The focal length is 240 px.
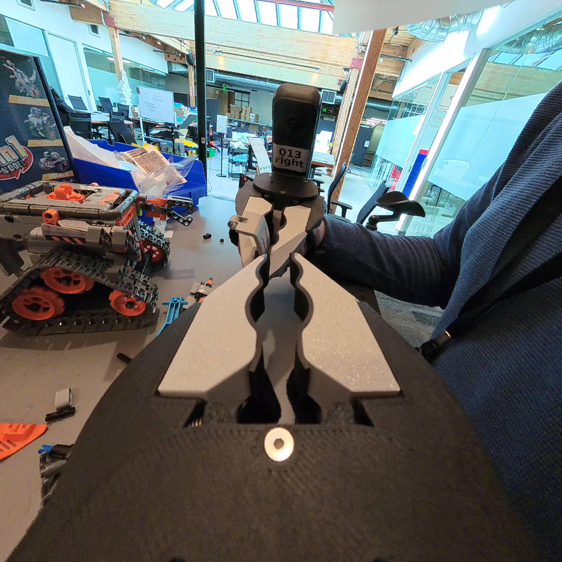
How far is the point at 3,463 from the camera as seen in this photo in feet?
0.493

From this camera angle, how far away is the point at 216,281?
0.347 m

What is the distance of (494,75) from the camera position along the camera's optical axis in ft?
9.627

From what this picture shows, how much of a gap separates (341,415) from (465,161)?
3.946 metres

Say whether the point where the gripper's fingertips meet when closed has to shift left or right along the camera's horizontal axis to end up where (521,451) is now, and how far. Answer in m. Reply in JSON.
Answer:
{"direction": "right", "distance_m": 0.138}

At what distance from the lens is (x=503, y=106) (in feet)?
8.166

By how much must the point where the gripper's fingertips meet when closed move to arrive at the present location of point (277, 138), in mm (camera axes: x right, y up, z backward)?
(-4, 130, -89)

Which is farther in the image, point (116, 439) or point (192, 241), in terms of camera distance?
point (192, 241)

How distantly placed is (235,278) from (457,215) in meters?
0.350

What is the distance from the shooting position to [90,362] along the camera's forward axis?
0.703 feet

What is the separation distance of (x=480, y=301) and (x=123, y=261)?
0.313 m

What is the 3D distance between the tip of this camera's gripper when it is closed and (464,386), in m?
0.181

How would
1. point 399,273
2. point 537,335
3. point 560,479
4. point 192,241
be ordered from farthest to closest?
point 192,241 → point 399,273 → point 537,335 → point 560,479

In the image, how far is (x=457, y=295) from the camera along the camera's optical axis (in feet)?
0.747

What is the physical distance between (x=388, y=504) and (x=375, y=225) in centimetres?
57.2

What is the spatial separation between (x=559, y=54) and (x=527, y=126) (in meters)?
4.098

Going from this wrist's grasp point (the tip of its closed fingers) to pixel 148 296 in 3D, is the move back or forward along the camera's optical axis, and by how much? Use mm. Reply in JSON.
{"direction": "forward", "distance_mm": 95}

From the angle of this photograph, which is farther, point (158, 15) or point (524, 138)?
point (158, 15)

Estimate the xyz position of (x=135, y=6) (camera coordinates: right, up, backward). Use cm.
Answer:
(-294.6, 557.4, -477.9)

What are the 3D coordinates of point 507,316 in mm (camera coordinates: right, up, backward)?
(174, -28, -181)

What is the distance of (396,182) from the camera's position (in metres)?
4.540

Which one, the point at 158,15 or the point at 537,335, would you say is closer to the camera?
the point at 537,335

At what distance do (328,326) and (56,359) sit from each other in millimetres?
259

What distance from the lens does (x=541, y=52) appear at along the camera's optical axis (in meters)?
2.566

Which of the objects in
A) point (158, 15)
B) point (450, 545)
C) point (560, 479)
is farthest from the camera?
point (158, 15)

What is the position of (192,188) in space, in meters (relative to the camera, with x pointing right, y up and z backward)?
(-0.202, 0.212, -0.539)

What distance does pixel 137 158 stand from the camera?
558 mm
